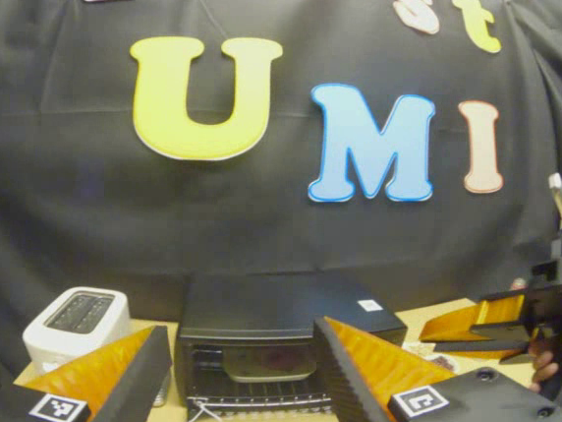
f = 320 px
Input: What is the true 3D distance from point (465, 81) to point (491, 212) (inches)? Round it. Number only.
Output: 19
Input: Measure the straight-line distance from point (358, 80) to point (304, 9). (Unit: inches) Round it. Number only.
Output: 10
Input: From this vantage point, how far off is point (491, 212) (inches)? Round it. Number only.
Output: 34
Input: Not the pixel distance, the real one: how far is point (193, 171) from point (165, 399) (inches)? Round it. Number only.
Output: 21
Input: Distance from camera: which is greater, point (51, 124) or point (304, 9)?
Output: point (304, 9)
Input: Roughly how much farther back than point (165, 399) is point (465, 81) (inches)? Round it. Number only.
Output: 15
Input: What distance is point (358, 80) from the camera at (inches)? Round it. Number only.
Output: 29
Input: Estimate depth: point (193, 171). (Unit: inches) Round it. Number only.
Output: 26
